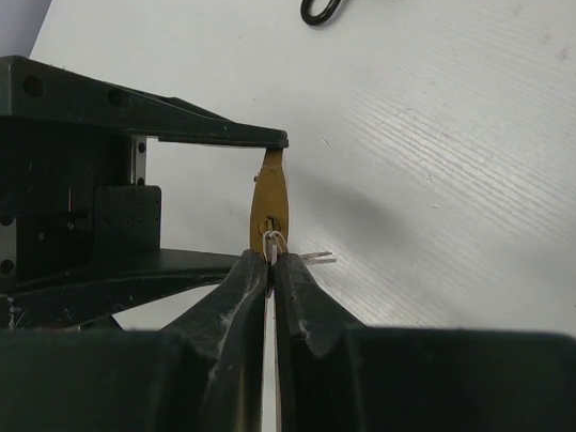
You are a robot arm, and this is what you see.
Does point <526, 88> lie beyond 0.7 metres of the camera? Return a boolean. False
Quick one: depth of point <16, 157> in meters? About 0.161 metres.
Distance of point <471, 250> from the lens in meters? About 0.306 metres.
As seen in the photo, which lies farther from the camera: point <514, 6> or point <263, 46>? Point <263, 46>.
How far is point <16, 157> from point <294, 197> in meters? About 0.246 metres.
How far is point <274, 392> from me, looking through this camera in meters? About 0.380 metres.
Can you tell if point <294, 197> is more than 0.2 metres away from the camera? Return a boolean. True
